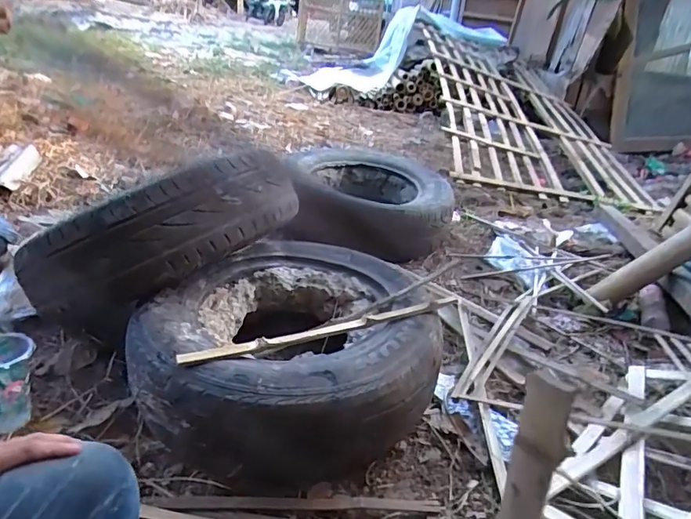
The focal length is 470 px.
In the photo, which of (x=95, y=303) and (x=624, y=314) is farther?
(x=624, y=314)

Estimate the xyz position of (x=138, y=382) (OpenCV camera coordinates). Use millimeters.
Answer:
(-336, 199, 761)

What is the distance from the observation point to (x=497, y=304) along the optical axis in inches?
52.86

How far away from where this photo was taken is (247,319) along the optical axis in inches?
45.26

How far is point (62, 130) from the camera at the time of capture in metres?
2.070

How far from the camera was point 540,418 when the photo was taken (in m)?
0.223

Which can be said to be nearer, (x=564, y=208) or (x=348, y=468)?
(x=348, y=468)

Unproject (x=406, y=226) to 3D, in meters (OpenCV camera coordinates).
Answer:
(0.203, -0.109, 1.568)

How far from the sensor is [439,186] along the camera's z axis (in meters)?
1.774

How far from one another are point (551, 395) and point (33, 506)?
465 mm

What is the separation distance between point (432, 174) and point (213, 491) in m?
1.388

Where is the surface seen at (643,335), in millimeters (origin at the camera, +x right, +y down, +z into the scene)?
(837, 214, 1318)

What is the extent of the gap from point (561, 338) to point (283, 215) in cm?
81.7

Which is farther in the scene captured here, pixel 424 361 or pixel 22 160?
pixel 22 160

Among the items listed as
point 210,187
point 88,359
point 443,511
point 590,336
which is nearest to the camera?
point 443,511

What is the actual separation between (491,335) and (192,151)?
5.231ft

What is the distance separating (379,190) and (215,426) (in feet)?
4.693

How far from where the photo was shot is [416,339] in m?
0.827

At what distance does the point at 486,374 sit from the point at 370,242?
28.33 inches

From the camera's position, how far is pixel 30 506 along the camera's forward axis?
428 mm

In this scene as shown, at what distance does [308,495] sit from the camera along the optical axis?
2.460 feet

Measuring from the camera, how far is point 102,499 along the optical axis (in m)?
0.458

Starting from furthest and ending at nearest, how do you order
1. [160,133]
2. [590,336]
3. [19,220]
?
1. [160,133]
2. [19,220]
3. [590,336]
